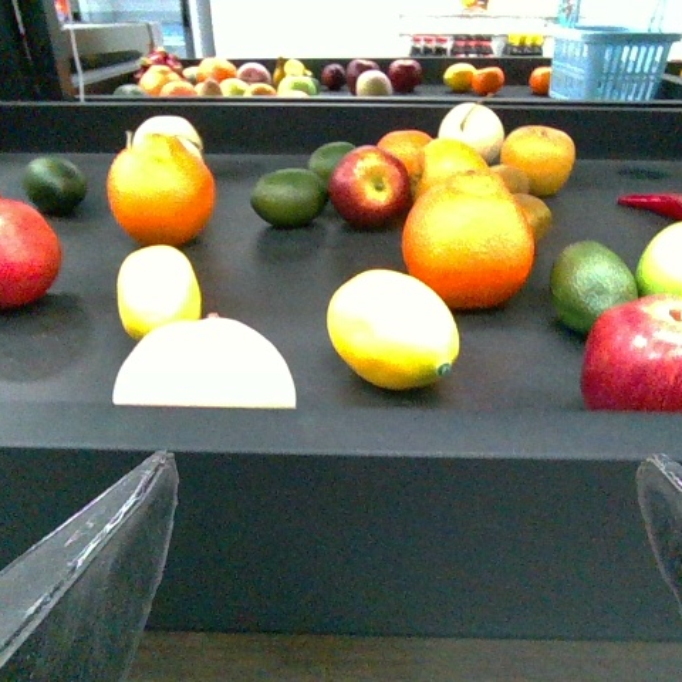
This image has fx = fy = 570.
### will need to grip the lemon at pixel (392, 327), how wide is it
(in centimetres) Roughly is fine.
~8cm

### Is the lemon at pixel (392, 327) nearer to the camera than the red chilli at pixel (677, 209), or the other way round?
the lemon

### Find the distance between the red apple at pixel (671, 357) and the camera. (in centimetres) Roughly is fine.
~25cm

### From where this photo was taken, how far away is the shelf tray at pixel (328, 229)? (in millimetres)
~582mm

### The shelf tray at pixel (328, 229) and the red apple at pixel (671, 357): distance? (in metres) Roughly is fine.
~0.39m

